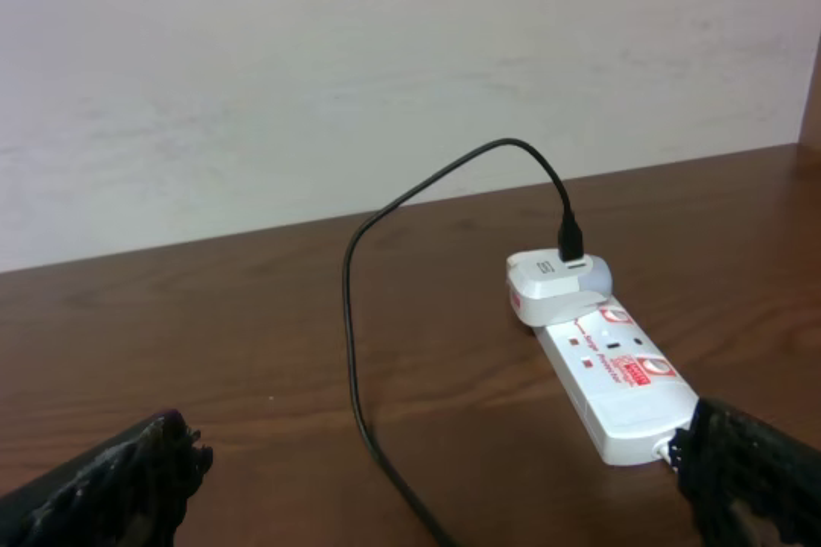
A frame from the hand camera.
The white socket strip located at 633,397: how wide in centimetres? No need to be exact. Leave out the unit.
6

